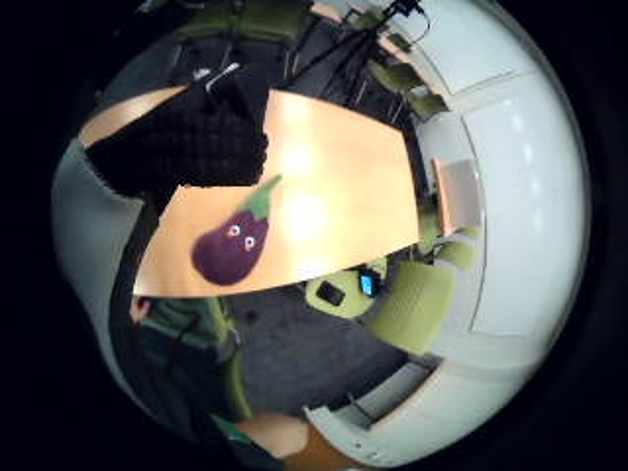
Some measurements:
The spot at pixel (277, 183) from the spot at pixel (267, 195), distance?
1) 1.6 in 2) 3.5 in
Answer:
1) 1.6 in
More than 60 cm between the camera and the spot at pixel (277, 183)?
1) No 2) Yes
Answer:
1) No
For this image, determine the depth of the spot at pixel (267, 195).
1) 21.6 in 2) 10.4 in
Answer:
2) 10.4 in
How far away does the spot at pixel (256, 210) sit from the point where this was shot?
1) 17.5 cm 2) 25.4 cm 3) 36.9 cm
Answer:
2) 25.4 cm
